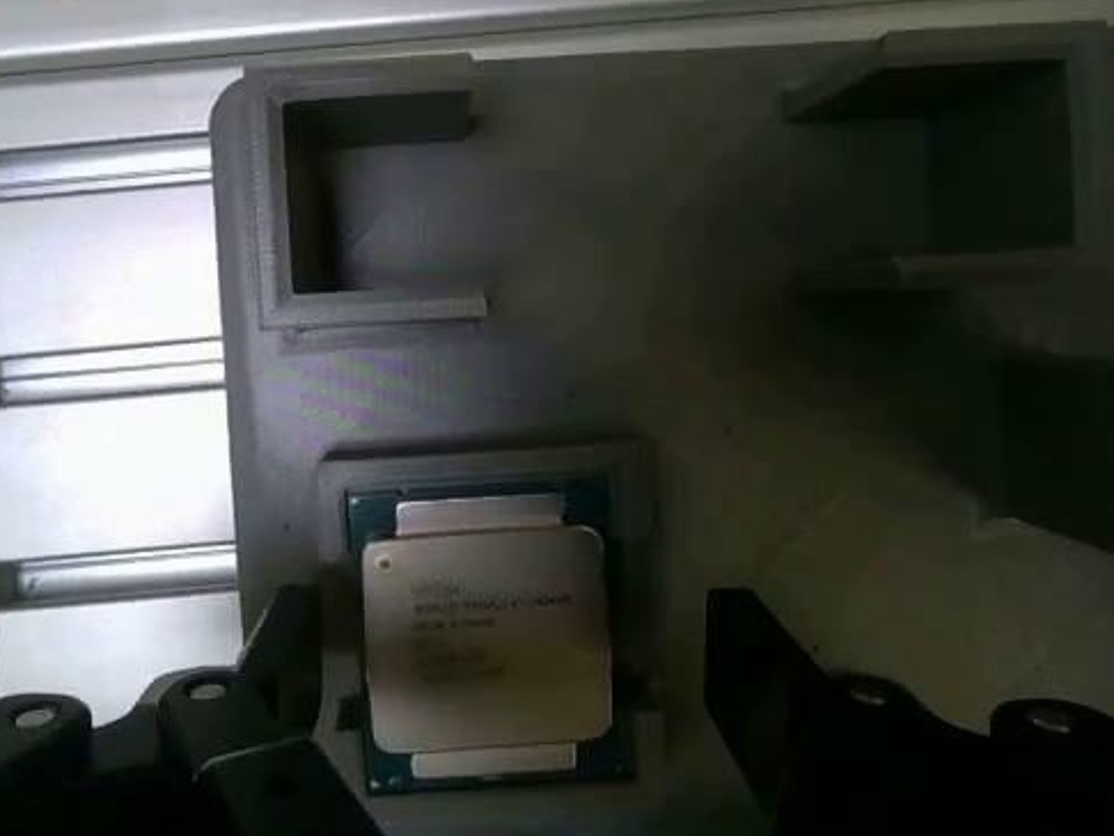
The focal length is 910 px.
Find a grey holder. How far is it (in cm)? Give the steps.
Pixel: (1009, 99)
Edges: (942, 30), (961, 286)
Span in the image = √((961 - 942)² + (286 - 30)²) = 257 px
Actual span ≈ 3.8 cm
Distance from the camera = focal length · actual span / span in the image = 910 · 3.8 / 257 = 13.5 cm
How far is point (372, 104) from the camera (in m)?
0.135
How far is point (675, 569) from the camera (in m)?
0.169
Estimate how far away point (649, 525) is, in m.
0.157
